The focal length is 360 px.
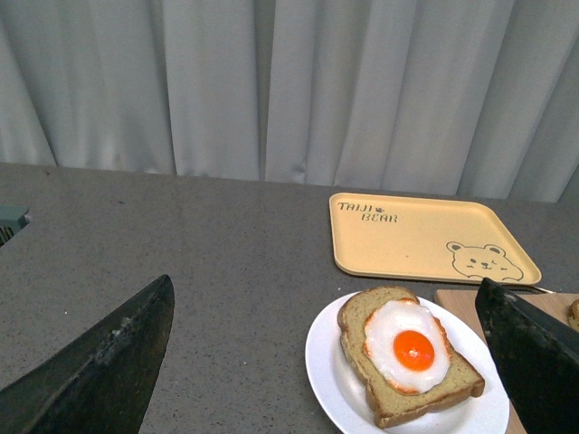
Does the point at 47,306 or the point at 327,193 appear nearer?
the point at 47,306

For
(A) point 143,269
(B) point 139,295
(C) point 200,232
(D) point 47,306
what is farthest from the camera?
(C) point 200,232

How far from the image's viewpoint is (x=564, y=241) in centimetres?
63.8

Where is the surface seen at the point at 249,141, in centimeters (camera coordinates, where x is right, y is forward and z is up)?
(-7.8, 71.0, 15.9)

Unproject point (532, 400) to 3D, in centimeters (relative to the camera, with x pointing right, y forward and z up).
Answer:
(5.4, 7.9, -3.9)

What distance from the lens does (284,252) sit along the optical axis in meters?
0.56

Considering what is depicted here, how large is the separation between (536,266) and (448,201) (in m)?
0.20

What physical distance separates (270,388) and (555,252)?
1.769 ft

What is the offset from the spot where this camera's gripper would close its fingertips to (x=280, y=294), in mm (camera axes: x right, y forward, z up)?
(-20, 384, -75)

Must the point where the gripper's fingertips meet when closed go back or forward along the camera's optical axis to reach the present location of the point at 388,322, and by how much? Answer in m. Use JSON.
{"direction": "forward", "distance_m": 0.265}

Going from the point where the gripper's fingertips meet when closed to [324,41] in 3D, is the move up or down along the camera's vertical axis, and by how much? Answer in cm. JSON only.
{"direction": "up", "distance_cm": 32.6}

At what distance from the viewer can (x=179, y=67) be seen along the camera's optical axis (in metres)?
0.64

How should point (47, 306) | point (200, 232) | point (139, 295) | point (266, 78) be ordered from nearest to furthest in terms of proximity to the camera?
point (139, 295) < point (47, 306) < point (200, 232) < point (266, 78)

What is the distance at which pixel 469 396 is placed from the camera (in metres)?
0.35

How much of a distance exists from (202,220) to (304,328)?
0.29m

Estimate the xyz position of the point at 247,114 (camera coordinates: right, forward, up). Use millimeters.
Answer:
(-78, 678, 203)

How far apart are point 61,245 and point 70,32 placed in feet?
1.23

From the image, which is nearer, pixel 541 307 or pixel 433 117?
pixel 541 307

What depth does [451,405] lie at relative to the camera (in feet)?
1.15

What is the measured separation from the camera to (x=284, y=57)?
60.6cm

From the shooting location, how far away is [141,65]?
63.7cm

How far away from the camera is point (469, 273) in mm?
545

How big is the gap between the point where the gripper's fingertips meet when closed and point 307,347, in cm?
29.4

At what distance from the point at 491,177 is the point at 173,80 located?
65.3cm

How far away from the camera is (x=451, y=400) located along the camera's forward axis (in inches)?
13.50
